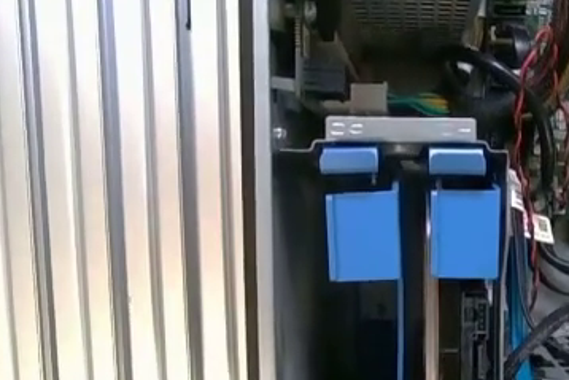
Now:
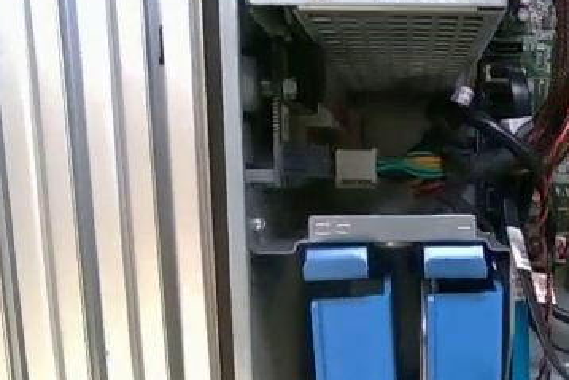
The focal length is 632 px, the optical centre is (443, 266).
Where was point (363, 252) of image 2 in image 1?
[373, 150]
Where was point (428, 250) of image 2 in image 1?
[432, 151]
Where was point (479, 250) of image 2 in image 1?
[479, 151]
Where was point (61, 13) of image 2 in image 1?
out of view
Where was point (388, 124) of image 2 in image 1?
[399, 79]
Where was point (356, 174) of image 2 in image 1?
[369, 104]
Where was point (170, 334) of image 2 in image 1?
[190, 281]
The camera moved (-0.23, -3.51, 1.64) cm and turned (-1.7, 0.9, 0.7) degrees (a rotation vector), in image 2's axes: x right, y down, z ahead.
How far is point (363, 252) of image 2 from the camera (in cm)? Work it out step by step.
Same point in image 1: (373, 150)
Lens distortion: small
Without the rotation = (373, 150) rotated by (1.7, -0.9, -0.7) degrees = (361, 131)
Disparity in y = 131 - 252 = -121 px
Pixels from centre = 131 - 266 = -135 px
Depth = (focal length · move down - pixels from centre · move ahead) / disparity = (632 · (-3.51) - (-135) · 1.64) / (-121) = (-2218.32 - (-221.4)) / (-121) = -1996.92 / (-121) = 16.5 cm
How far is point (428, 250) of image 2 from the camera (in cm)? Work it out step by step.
Same point in image 1: (432, 151)
Lens distortion: small
Without the rotation = (432, 151) rotated by (1.7, -0.9, -0.7) degrees = (420, 132)
Disparity in y = 132 - 250 = -118 px
Pixels from centre = 132 - 266 = -134 px
Depth = (focal length · move down - pixels from centre · move ahead) / disparity = (632 · (-3.51) - (-134) · 1.64) / (-118) = (-2218.32 - (-219.76)) / (-118) = -1998.56 / (-118) = 16.9 cm
